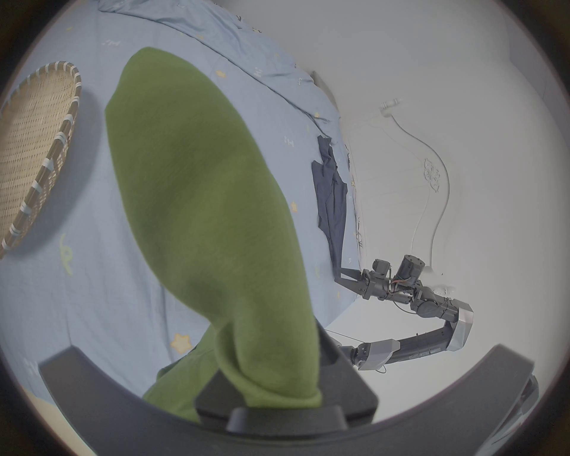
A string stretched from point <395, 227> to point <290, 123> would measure 84.0 cm.
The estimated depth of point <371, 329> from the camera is 86.5 cm.
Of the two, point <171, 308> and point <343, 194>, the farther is point <343, 194>.
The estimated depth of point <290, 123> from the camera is 52.9 cm.
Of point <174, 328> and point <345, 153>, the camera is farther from point <345, 153>.
